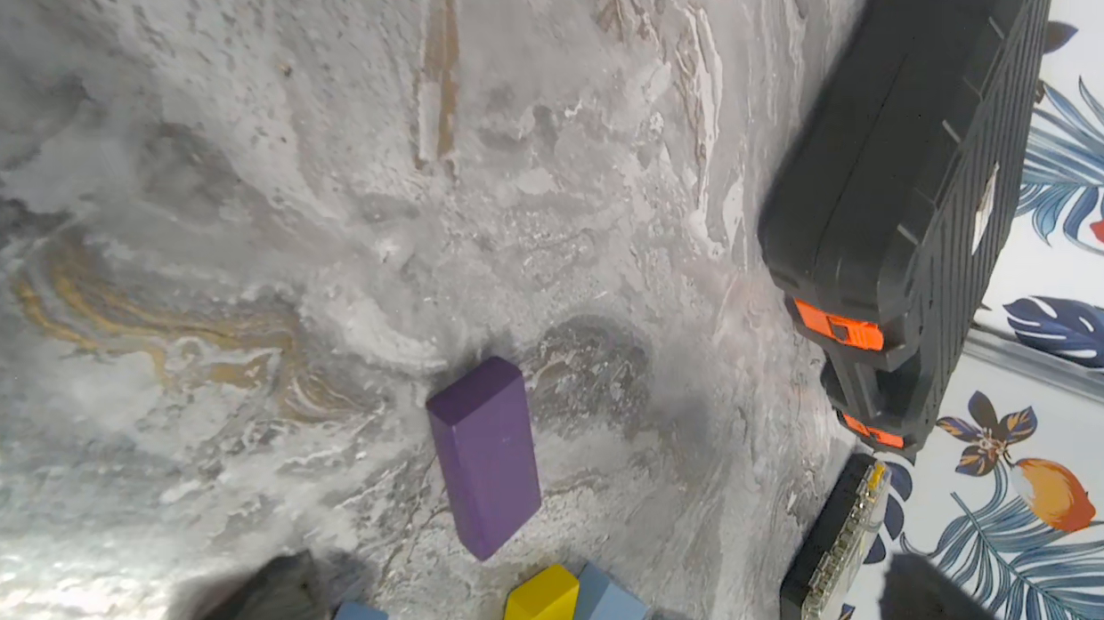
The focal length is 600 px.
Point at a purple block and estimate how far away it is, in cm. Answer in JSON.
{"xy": [480, 413], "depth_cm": 18.2}
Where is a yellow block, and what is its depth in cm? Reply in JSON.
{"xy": [545, 602], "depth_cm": 24.5}
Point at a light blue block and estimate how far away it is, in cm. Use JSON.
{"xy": [610, 613], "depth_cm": 29.8}
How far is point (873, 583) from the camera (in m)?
0.804
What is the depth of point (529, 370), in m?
0.219
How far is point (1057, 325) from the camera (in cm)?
75.7
